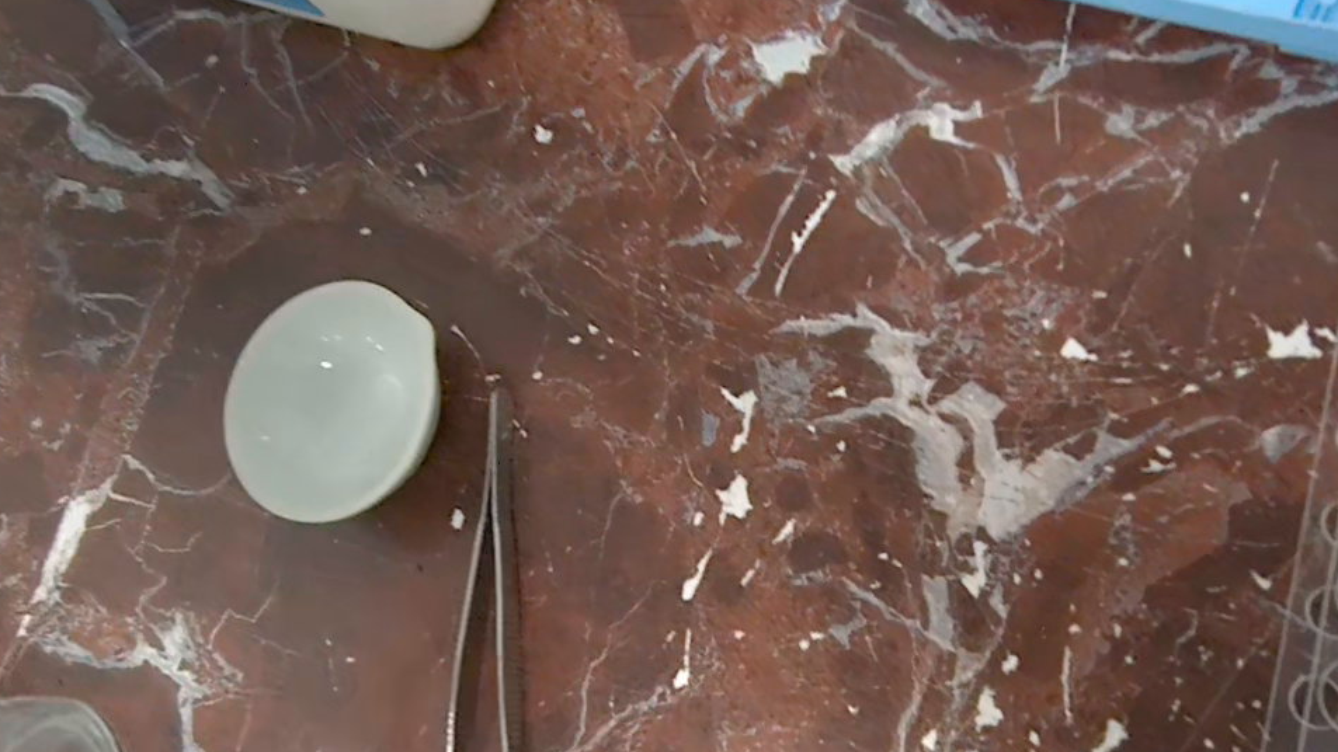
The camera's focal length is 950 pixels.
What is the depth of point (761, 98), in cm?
27.8
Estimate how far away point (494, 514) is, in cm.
27.2
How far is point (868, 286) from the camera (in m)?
0.258
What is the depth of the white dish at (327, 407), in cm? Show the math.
Physical size ≈ 6.5 cm
Edges: (331, 284), (331, 521)
Apparent size = 521 - 284 = 237 px
Distance from the camera = focal length × physical size / apparent size = 950 × 6.5 / 237 = 26.1 cm
